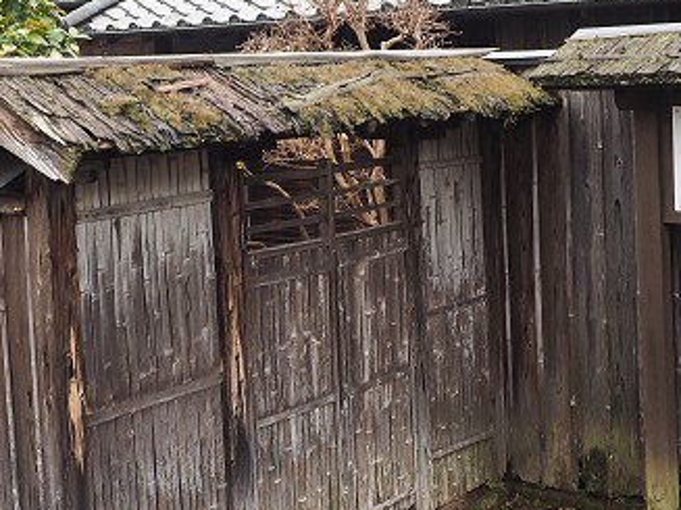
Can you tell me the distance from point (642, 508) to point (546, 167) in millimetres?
2471

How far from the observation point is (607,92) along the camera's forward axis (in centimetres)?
775

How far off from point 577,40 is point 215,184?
2.87 metres

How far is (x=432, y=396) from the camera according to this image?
7806 mm

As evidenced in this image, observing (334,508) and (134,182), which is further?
(334,508)

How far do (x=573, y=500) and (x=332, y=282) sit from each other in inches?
106

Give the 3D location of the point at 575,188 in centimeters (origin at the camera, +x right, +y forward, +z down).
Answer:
(169, 801, -50)

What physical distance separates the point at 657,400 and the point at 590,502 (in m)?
1.16

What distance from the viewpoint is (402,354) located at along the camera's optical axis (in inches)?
298

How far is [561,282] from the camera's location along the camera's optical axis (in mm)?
8196

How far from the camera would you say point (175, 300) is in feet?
19.1

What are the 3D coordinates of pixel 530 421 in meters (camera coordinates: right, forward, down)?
(1.40, 8.45, 1.23)

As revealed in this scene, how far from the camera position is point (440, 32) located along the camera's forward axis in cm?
853

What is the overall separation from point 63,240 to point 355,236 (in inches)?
97.0

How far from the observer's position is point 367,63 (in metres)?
6.68

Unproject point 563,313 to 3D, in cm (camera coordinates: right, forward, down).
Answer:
(162, 823, 41)

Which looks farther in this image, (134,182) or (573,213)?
(573,213)

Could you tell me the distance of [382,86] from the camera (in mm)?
6465

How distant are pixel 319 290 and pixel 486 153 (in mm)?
2106

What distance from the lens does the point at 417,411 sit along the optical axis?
25.2 feet
